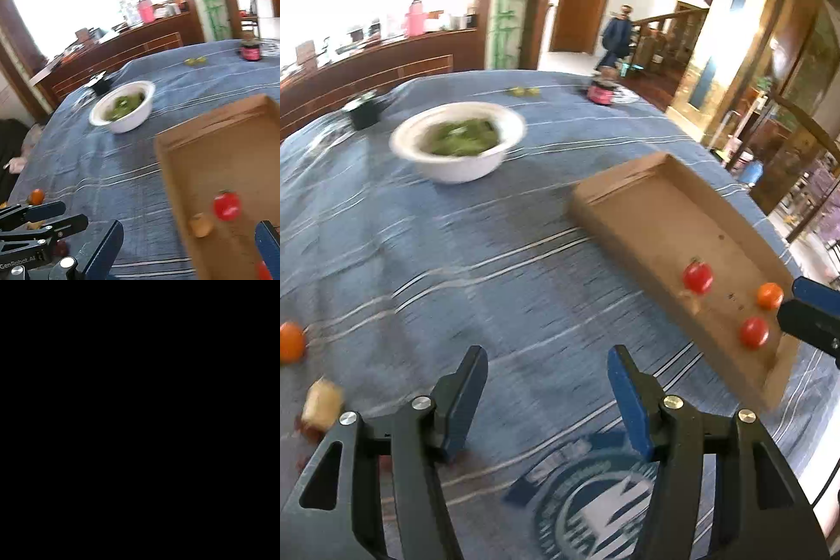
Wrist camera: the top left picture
[request] Distance of the spot at (x=175, y=165) from the lens?
[reply] 297 mm.
[request] Distance of the spot at (x=116, y=117) from the lens?
[reply] 373 mm.
[request] Distance of the pink-labelled jar at pixel (x=251, y=49) from the lens?
[reply] 432 mm.
[request] Distance of the spot at (x=164, y=29) from the lens?
[reply] 1040 mm.
